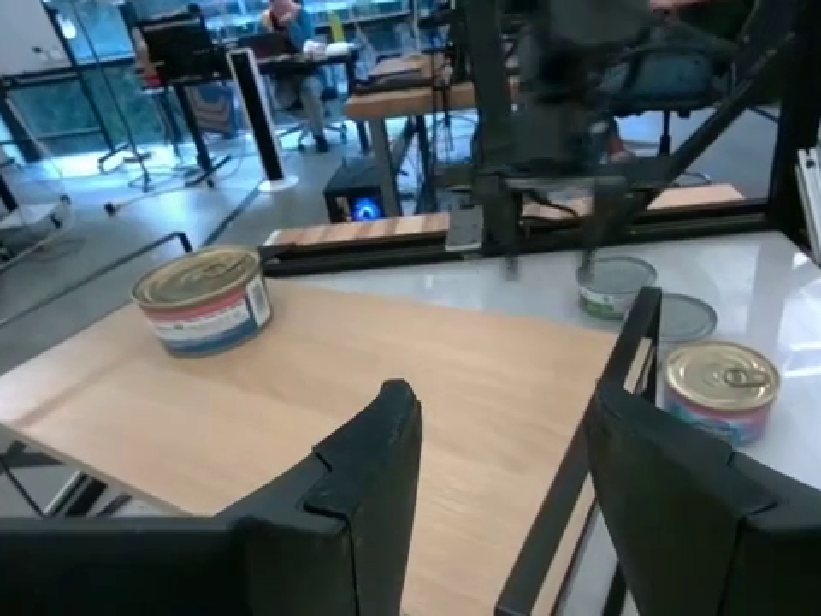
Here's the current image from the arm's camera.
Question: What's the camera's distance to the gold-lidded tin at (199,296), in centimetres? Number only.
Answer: 34.8

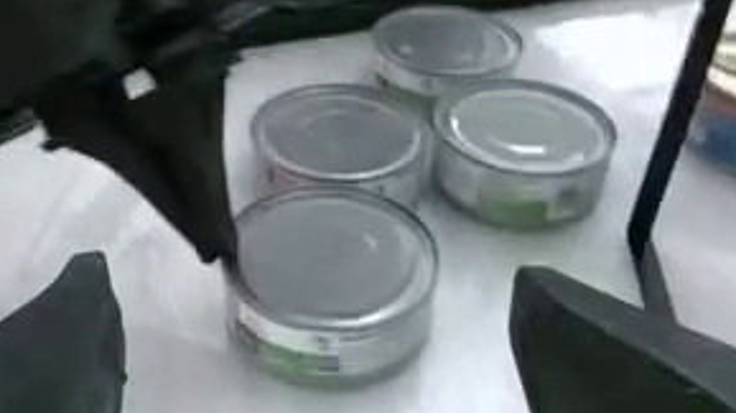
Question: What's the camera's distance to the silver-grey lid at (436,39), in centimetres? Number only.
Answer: 48.8

